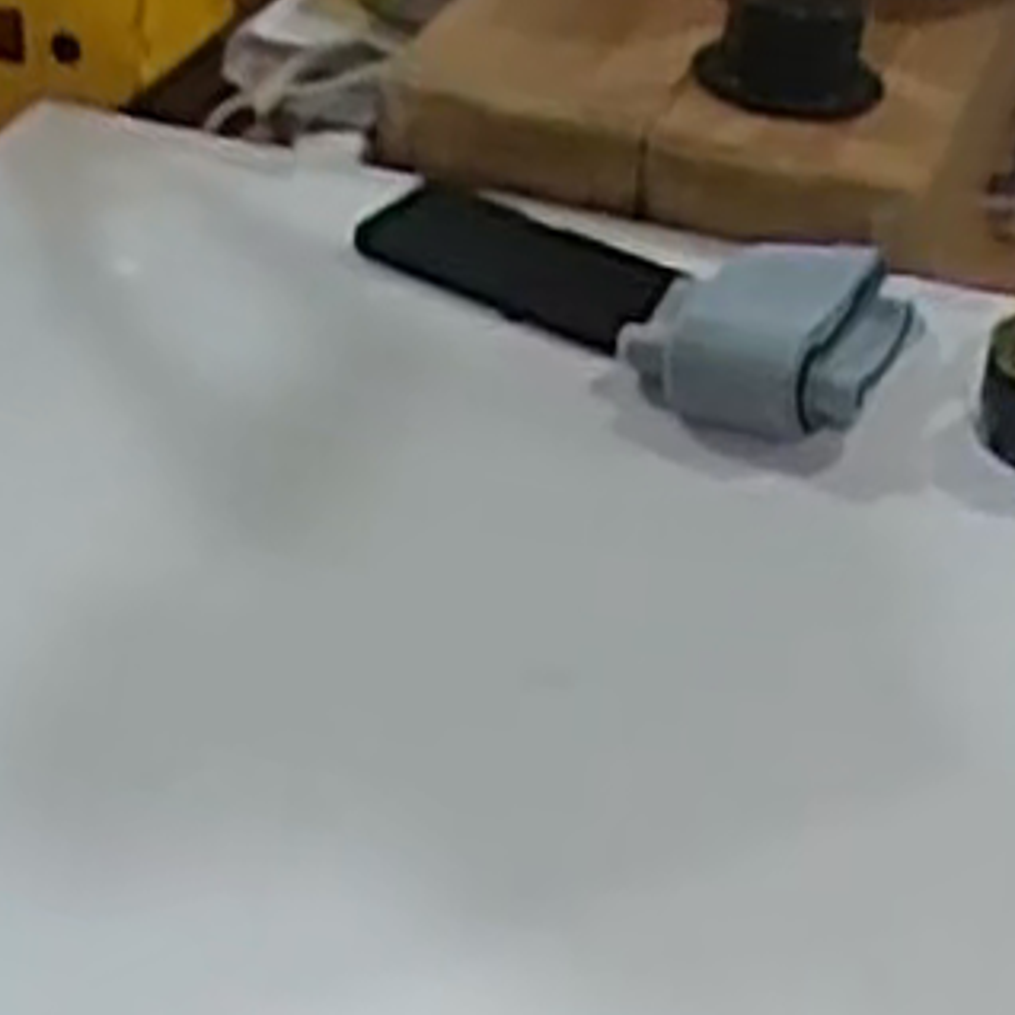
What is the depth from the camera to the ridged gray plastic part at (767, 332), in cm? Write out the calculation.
Opposite edges: (620, 340), (910, 340)
Real span across the view ~ 13.9 cm
Span in pixels = 910 - 620 = 290 px
Focal length ~ 2340 px
Distance = focal length * real span / span in pixels = 2340 * 13.9 / 290 = 112.2 cm
